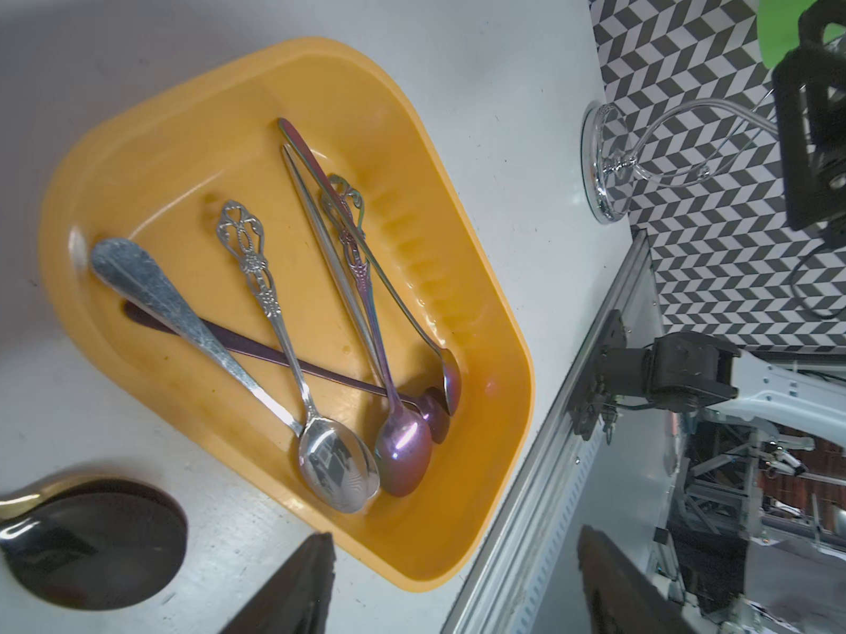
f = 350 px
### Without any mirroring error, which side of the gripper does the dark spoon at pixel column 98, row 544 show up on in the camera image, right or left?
left

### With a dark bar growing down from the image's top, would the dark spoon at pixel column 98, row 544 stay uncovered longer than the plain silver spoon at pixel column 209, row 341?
yes

